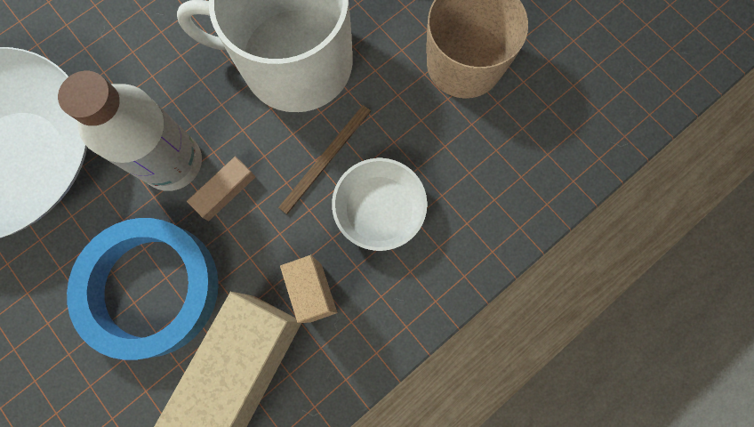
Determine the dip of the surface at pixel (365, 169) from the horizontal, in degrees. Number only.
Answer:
67
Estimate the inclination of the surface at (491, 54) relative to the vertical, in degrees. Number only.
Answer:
90
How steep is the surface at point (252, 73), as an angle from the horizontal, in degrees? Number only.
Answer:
89
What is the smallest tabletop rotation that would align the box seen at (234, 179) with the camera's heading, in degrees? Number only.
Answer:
46
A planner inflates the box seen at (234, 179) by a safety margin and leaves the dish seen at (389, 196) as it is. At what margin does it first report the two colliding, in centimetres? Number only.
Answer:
7
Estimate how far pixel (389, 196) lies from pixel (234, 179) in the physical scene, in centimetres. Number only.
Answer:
13
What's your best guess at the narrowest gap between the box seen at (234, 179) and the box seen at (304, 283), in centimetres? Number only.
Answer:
8
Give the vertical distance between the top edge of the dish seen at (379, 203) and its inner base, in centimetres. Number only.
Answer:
2
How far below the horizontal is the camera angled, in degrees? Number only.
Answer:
78
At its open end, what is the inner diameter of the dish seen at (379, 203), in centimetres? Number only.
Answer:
7
